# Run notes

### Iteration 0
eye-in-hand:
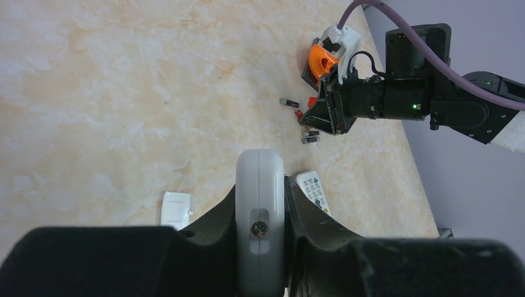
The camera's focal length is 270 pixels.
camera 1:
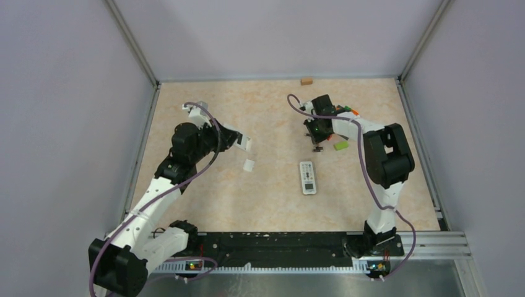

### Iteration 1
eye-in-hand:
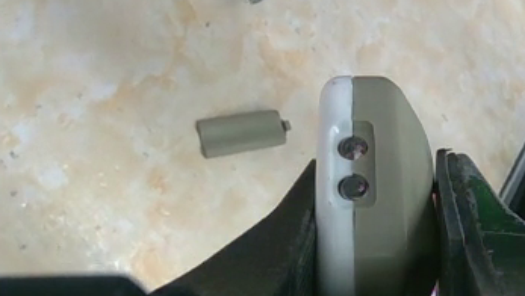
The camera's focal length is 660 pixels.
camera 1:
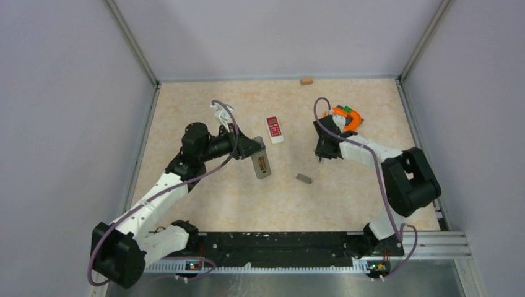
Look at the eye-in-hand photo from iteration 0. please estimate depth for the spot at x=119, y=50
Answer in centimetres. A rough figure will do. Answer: Depth: 34 cm.
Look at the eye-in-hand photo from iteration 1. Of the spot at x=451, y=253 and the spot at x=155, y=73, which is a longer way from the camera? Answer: It would be the spot at x=155, y=73.
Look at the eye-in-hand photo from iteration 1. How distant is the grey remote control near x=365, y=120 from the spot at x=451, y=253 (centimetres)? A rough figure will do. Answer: Around 3 cm.
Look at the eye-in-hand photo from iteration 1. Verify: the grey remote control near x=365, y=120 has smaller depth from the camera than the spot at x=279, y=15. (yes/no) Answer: Yes.
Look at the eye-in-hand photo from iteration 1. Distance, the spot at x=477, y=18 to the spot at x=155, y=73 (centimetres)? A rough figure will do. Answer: Close to 35 cm.
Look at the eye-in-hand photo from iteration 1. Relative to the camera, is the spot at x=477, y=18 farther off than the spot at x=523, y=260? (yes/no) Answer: Yes.
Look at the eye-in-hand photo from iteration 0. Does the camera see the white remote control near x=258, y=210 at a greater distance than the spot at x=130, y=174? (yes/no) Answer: No.
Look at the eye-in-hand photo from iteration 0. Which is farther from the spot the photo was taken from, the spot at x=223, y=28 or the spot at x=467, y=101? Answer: Looks like the spot at x=223, y=28.
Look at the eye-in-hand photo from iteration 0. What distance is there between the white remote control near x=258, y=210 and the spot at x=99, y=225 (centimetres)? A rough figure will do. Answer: ~27 cm
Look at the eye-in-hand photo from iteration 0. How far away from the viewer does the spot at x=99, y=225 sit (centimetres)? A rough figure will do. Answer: The spot at x=99, y=225 sits about 28 cm away.
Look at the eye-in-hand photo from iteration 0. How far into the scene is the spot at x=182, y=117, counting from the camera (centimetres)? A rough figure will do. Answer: Somewhere near 37 cm.
